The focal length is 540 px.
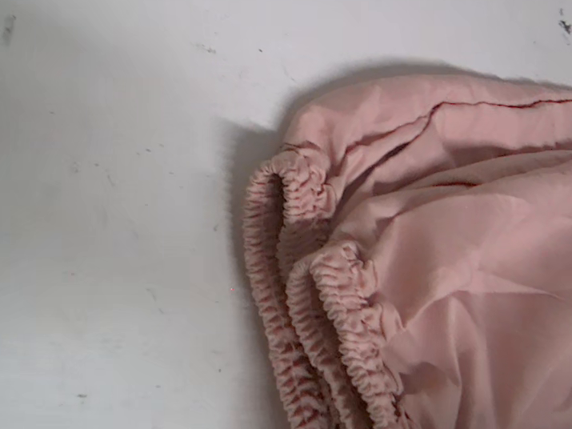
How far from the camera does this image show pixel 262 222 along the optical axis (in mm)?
233

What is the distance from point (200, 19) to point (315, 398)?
0.514 feet

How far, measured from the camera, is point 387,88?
0.295 m

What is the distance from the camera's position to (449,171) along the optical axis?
0.319 m

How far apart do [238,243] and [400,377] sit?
8.3 cm

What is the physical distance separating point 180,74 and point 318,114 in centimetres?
7.1

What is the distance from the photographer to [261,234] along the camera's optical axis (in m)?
0.232

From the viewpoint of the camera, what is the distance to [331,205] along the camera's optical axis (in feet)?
0.827

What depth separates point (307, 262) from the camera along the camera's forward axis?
0.215m

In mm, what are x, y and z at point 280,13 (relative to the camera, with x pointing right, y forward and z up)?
(-4, 270, 97)

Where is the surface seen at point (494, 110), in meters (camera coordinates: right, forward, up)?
(0.138, 0.371, 0.067)

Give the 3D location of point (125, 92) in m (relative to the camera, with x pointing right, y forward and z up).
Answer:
(-0.064, 0.206, 0.046)

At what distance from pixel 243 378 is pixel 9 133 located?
0.132 metres

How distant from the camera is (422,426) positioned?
0.769 ft

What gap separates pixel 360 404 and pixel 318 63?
16.0 cm

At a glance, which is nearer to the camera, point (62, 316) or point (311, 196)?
point (62, 316)

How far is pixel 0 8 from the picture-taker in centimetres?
17.4

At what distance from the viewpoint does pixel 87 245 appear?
7.52 inches

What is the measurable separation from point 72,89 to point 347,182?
0.137m
